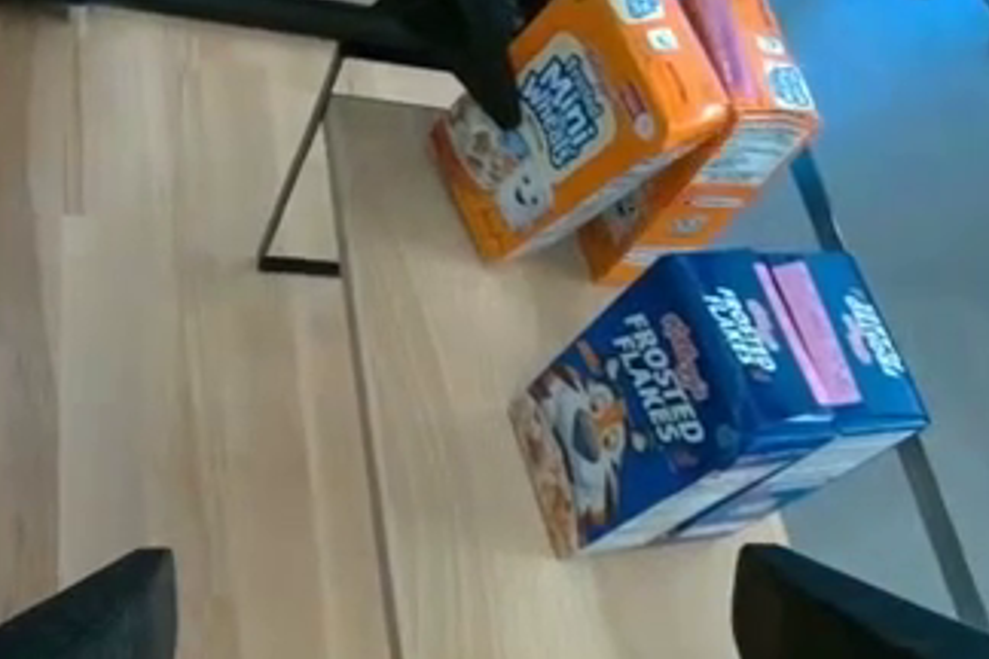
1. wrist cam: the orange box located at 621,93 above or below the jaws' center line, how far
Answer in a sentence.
Measured in the wrist cam image, the orange box located at 621,93's vertical distance from the end effector's aim line is 1.5 inches up.
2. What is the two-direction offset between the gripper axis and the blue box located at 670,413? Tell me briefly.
Move 3.6 inches right and 2.4 inches down.
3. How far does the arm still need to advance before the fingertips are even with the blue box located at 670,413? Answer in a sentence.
Measured along the approach axis, the fingertips are short of the blue box located at 670,413 by 8.7 inches.
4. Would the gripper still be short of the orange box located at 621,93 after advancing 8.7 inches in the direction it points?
yes
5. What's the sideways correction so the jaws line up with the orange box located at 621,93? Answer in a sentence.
Taken left-right from the claw, the orange box located at 621,93 is located 3.3 inches right.
